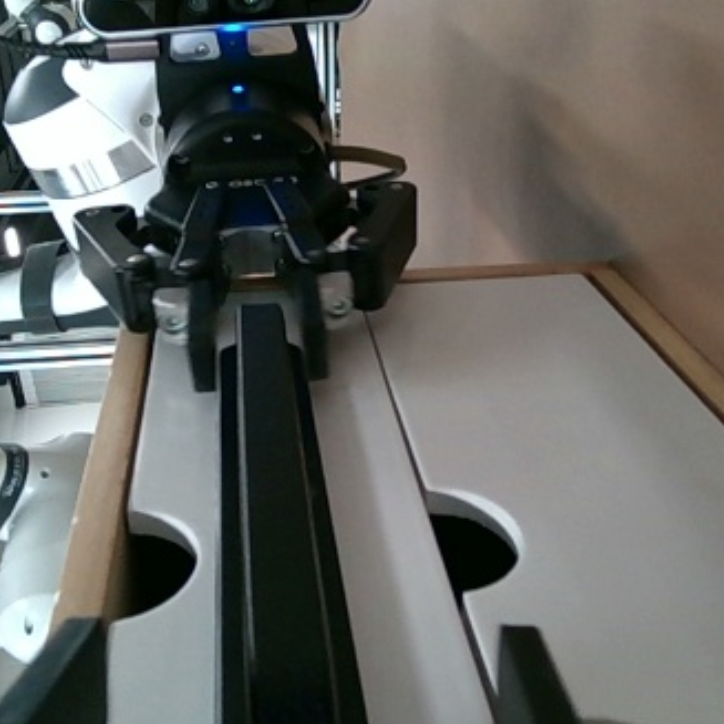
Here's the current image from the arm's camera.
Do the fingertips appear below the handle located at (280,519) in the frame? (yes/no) Yes
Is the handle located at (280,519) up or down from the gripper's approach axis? Up
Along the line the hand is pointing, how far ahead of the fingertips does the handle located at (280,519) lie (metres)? 0.011 m
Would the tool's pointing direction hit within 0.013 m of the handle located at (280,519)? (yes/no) No
